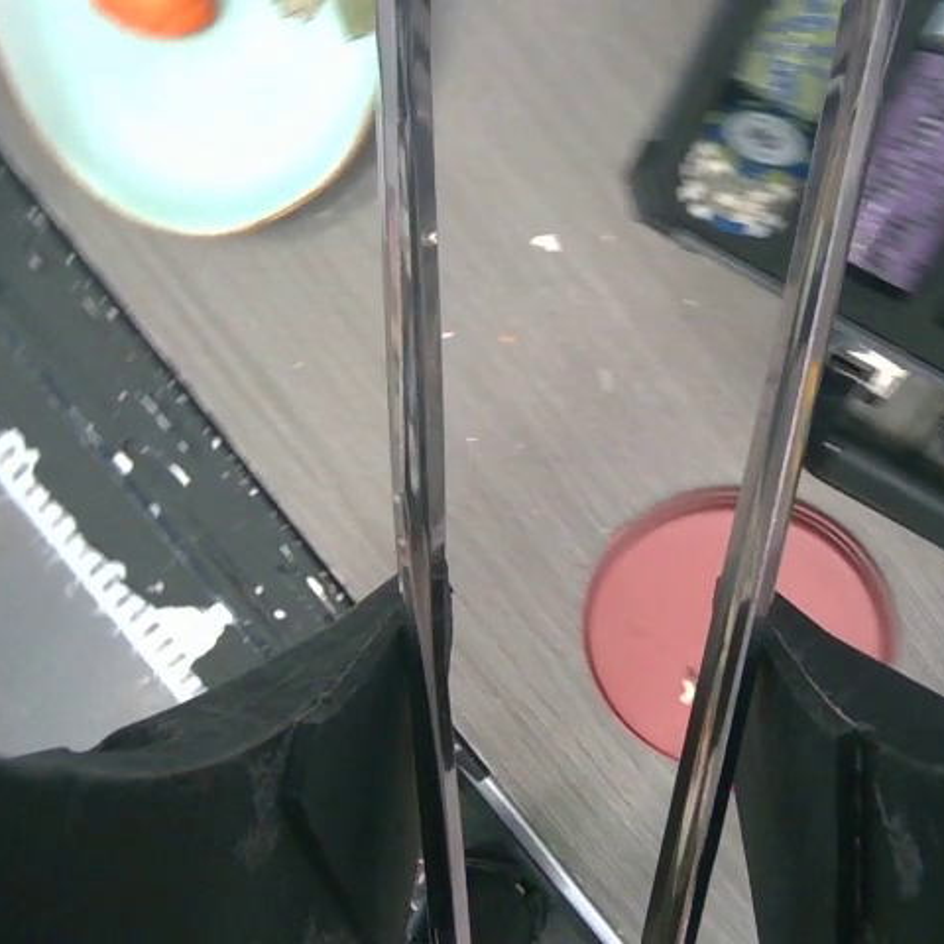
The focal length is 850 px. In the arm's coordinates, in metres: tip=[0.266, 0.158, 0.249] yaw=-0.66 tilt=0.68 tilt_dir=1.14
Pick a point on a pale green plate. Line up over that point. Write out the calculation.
Pale green plate: pixel (205, 126)
Spot straight below the gripper: (686, 408)
Error right in the picture ≈ -0.218 m
Error up in the picture ≈ 0.124 m
Picture right, in the arm's axes = (cos(yaw), sin(yaw)) = (cos(-0.66), sin(-0.66)) = (0.790, -0.613)
Picture up, in the arm's axes = (-sin(yaw), cos(yaw)) = (0.613, 0.790)
Move = error right * picture right + error up * picture up = -0.218 * (0.790, -0.613) + 0.124 * (0.613, 0.790) = (-0.096, 0.232) m
New position = tip + move = (0.266, 0.158) + (-0.096, 0.232) = (0.170, 0.390) m
Length of the move = sqrt((-0.096)^2 + 0.232^2) = 0.251 m
Lined up already (within 0.02 m)? 0.251 >= 0.02, so no
